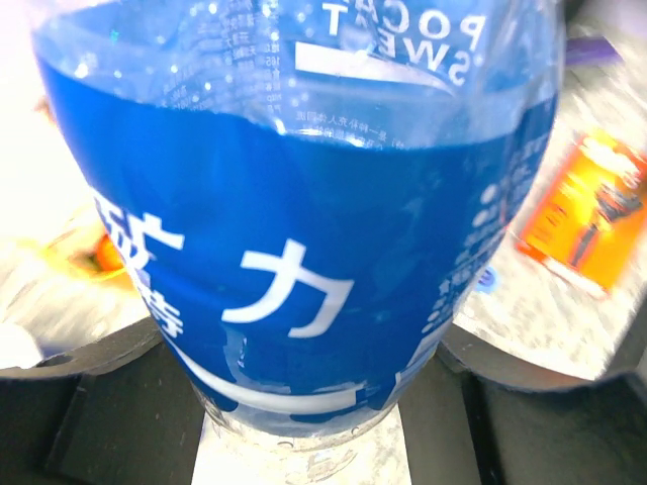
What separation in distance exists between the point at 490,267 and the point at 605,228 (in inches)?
5.08

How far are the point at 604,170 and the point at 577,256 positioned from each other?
0.12 metres

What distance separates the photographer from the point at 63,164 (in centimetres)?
33.3

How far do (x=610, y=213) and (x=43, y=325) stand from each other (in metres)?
0.64

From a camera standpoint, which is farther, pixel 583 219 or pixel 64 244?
pixel 583 219

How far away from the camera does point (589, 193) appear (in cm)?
44.6

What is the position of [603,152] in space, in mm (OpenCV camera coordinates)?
(336, -111, 469)

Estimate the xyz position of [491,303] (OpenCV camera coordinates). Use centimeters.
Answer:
(18.1, 6.2, 42.0)

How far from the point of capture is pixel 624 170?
0.46m

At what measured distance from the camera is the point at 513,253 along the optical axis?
44.3 cm

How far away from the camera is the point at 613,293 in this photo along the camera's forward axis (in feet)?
1.38

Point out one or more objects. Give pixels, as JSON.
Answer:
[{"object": "blue label", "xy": [303, 232]}]

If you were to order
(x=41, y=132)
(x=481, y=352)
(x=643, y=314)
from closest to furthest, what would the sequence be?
(x=481, y=352), (x=41, y=132), (x=643, y=314)

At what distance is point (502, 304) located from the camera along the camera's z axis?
1.374 feet

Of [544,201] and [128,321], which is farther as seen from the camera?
[544,201]

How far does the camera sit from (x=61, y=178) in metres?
0.33

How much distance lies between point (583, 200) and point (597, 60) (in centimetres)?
20.1

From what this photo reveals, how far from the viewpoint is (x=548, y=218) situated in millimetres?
434
